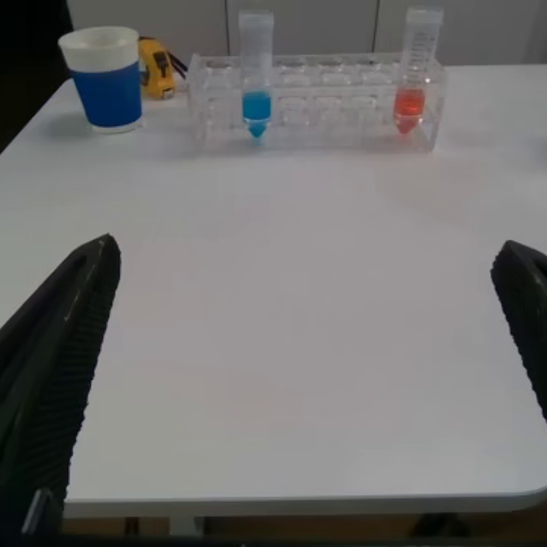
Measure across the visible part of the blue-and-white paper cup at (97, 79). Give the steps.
Physical size ≈ 6.4 cm
Endpoints: (73, 80), (138, 78)
Size in the image = √((138 - 73)² + (80 - 78)²) = 65 px
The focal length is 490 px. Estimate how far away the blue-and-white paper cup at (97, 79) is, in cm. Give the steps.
Distance from the camera = focal length · physical size / size in the image = 490 · 6.4 / 65 = 48.2 cm
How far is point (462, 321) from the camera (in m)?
0.307
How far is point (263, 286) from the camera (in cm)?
33.6
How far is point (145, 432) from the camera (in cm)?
25.3
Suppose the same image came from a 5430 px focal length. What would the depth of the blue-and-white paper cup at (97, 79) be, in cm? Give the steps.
Distance from the camera = focal length · physical size / size in the image = 5430 · 6.4 / 65 = 534.6 cm
